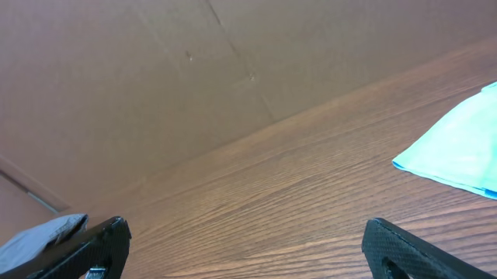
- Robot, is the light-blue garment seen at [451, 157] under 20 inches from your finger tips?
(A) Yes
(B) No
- A
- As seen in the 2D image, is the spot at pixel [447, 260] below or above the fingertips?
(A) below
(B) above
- A
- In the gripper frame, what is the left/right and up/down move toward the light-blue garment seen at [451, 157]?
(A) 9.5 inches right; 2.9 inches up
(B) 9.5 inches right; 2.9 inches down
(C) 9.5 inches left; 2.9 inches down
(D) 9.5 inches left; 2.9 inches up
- B
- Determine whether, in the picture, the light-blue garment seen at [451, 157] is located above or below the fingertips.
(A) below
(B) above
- B
